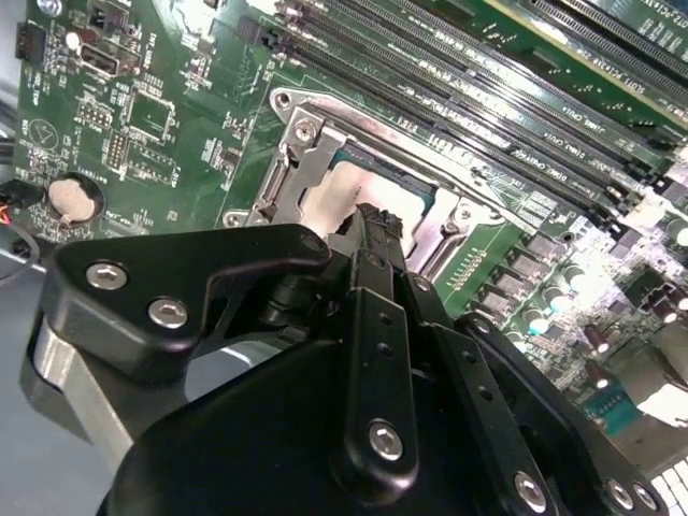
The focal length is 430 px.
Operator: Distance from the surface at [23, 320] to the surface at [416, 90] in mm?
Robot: About 182 mm
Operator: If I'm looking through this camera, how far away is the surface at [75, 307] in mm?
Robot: About 64 mm
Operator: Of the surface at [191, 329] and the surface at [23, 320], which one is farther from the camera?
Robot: The surface at [23, 320]
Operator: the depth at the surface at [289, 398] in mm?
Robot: About 71 mm
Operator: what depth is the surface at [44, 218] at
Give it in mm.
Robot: About 194 mm
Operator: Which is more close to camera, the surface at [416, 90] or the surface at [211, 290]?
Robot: The surface at [211, 290]
